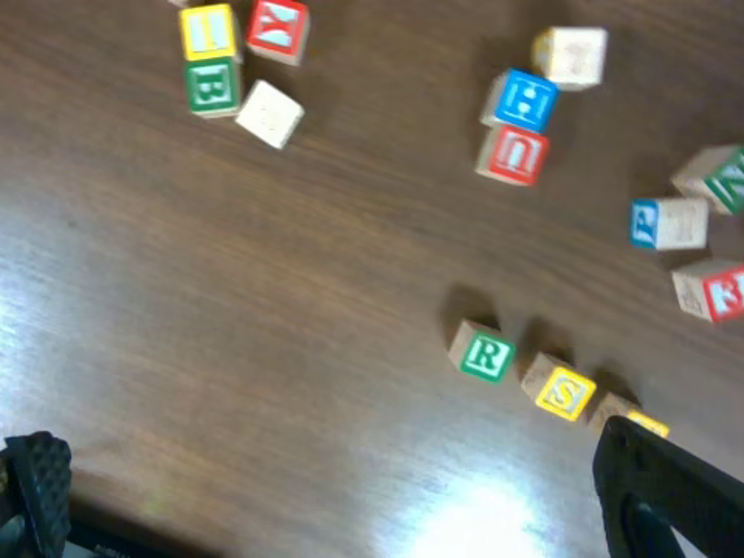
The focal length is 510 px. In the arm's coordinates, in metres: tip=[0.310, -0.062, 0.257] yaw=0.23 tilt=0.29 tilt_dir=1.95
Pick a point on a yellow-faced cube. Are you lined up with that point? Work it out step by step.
Yellow-faced cube: at (211, 25)
Where the gripper would land: (332, 264)
Offset right in the image ≈ -0.075 m
Offset up in the image ≈ 0.149 m
Image right, in the arm's axes = (cos(yaw), sin(yaw)) = (cos(0.23), sin(0.23)) = (0.974, 0.228)
Image up, in the arm's axes = (-sin(yaw), cos(yaw)) = (-0.228, 0.974)
Move = offset right × image right + offset up × image up = -0.075 × (0.974, 0.228) + 0.149 × (-0.228, 0.974) = (-0.107, 0.128) m
Goal = tip + move = (0.310, -0.062) + (-0.107, 0.128) = (0.203, 0.066) m
Distance to move = √((-0.107)² + 0.128²) = 0.167 m
Lined up (within 0.02 m)? 0.167 ≥ 0.02, so no
